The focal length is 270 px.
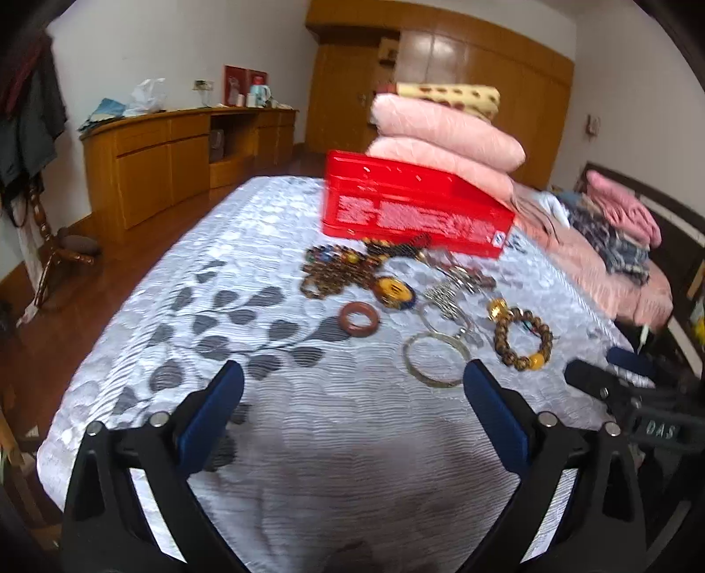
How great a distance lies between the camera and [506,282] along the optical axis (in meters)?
0.29

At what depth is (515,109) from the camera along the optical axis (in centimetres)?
240.9

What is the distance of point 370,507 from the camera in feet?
0.30

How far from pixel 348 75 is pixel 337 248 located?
422.7 centimetres

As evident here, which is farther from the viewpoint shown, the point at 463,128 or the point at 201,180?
the point at 201,180

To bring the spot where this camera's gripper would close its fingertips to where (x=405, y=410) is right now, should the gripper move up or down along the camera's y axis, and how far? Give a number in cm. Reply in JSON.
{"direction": "down", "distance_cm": 3.3}

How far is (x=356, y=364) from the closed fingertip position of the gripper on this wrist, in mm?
34

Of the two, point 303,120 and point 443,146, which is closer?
point 443,146

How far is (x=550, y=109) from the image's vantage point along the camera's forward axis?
2.21 m

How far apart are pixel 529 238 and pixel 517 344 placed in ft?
1.23

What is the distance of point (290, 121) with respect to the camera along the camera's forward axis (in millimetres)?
2458

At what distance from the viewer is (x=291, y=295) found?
0.21 m

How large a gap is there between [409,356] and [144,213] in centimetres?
165.1

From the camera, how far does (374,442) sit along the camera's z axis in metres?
0.12

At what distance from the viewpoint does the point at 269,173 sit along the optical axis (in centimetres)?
224.7

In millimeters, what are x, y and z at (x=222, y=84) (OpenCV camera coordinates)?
(-1216, -1887, 1740)

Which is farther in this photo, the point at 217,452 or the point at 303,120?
the point at 303,120

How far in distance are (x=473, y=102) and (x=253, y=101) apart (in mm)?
1877

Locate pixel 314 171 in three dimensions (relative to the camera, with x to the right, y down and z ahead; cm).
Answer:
(-42.1, -123.6, 262.5)

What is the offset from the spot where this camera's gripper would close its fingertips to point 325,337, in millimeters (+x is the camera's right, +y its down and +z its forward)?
(-19, -3, 45)

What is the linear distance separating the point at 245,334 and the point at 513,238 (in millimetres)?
468

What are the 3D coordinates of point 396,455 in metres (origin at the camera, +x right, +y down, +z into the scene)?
(0.021, 0.083, 0.116)

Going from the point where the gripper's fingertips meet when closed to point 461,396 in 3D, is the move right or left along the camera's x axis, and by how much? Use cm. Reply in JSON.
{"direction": "right", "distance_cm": 6.8}

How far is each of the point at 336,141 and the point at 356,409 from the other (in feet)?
13.99

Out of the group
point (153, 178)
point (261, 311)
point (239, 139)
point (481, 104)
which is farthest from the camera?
point (239, 139)

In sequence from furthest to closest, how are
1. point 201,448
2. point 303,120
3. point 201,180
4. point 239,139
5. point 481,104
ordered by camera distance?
1. point 303,120
2. point 239,139
3. point 201,180
4. point 481,104
5. point 201,448

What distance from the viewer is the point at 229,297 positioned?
0.631 ft
